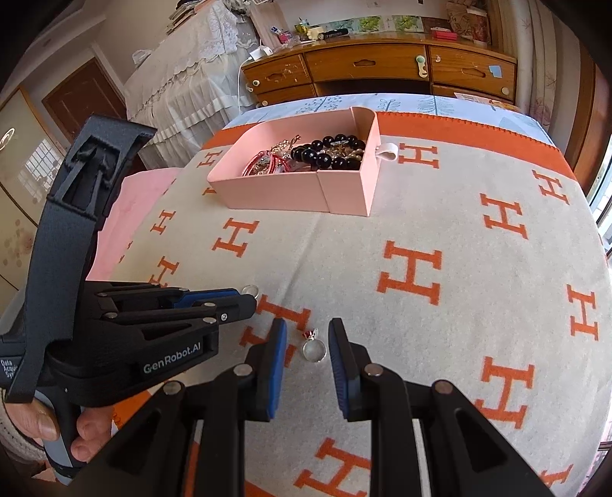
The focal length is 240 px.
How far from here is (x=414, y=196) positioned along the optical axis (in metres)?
0.197

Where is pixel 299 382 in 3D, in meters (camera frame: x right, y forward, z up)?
(-0.005, 0.138, -0.089)

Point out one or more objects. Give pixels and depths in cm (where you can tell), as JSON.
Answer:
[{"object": "wooden desk", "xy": [383, 68], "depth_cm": 66.4}, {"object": "red stone", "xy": [314, 348], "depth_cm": 14.9}, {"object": "band", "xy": [251, 290]}]

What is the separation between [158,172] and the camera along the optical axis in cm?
85.2

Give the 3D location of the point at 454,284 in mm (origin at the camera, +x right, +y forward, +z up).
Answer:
(106, 142, -24)

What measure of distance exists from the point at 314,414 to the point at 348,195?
164mm

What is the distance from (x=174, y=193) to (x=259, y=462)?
0.406 meters

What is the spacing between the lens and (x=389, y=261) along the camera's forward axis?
0.169m

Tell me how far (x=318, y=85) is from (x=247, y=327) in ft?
3.462

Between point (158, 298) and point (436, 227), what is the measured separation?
0.220 metres

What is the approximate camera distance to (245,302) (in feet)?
0.539

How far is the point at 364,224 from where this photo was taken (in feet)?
0.643

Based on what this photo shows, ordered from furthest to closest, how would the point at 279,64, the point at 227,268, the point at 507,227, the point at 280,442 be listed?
the point at 279,64 > the point at 227,268 > the point at 507,227 > the point at 280,442

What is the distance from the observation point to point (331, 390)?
12.9 cm

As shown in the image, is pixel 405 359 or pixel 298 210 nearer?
pixel 405 359

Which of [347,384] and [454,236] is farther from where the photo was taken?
[454,236]

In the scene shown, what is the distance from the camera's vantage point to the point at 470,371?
106mm

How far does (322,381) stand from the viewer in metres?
0.135
